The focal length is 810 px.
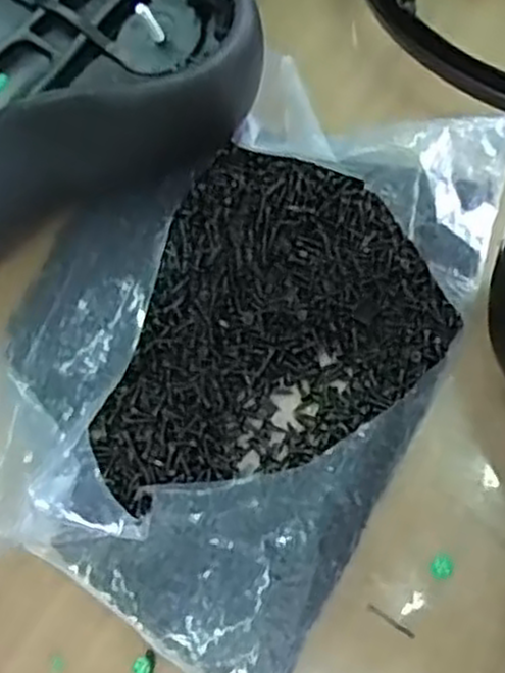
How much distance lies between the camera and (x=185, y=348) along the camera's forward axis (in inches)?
15.07

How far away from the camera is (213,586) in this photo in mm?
336

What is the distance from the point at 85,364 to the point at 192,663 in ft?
0.46

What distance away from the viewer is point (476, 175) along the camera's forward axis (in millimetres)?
382

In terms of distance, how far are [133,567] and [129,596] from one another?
0.040 feet

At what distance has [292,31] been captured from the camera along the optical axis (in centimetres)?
45.0

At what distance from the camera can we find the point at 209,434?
14.55 inches

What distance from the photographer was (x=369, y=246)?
0.39 meters

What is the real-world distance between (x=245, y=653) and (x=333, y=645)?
0.04 m

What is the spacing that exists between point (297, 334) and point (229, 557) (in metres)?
0.11

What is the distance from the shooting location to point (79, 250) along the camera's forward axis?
0.40 meters

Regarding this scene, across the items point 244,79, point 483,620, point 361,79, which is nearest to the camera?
point 483,620

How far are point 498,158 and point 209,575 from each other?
23.3 cm

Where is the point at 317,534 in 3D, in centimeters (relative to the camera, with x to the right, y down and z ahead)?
(2.8, 8.5, 33.9)

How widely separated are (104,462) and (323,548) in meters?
0.11

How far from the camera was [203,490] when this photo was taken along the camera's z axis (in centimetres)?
35.1

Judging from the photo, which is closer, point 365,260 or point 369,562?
point 369,562

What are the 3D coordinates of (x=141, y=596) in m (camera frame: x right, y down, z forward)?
(-0.048, 0.111, 0.341)

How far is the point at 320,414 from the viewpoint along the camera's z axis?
0.37 m

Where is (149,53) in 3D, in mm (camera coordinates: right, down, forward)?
(-44, -123, 379)

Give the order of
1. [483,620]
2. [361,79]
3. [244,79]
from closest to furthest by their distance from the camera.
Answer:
[483,620], [244,79], [361,79]

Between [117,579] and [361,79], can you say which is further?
[361,79]

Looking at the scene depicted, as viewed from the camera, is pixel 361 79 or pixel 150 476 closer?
pixel 150 476
